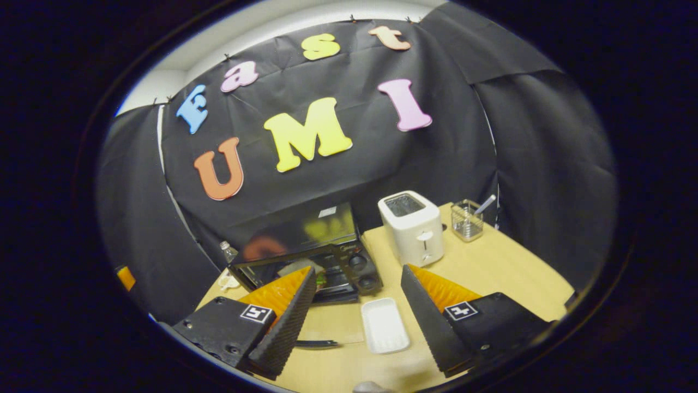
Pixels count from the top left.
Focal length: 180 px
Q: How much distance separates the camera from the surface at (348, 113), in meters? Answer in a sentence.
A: In camera coordinates, the surface at (348, 113) has a depth of 0.655 m.
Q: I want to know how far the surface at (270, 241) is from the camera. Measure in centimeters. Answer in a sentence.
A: Looking through the camera, the surface at (270, 241) is about 39.6 cm away.
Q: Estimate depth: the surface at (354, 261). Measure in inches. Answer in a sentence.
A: The estimated depth of the surface at (354, 261) from the camera is 12.3 in.
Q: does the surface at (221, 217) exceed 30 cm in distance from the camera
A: Yep.
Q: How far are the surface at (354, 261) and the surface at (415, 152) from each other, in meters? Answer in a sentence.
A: The surface at (354, 261) and the surface at (415, 152) sit about 0.585 m from each other.
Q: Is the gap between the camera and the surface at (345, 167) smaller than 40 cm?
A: Nope.
